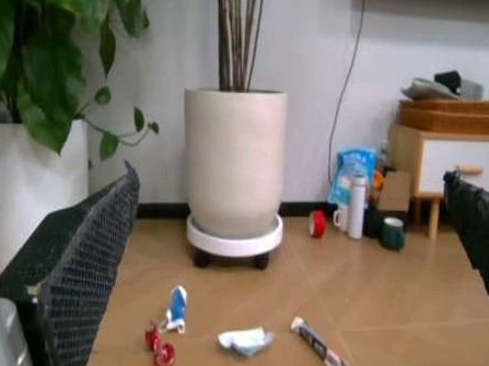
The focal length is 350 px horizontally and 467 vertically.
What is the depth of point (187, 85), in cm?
170.4
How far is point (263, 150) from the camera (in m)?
1.259
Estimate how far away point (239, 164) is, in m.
1.239
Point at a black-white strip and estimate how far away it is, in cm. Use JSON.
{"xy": [319, 347], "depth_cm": 94.2}
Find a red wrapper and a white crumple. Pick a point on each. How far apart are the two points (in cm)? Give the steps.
Red wrapper: pixel (163, 355), depth ≈ 89.1 cm
White crumple: pixel (243, 341), depth ≈ 93.4 cm
Gap in the image plane ≈ 20.2 cm
Depth gap = 93.4 - 89.1 = 4.3 cm
Straight-line distance = √(gap in the image plane² + depth gap²) = √(20.2² + 4.3²) = 20.7 cm
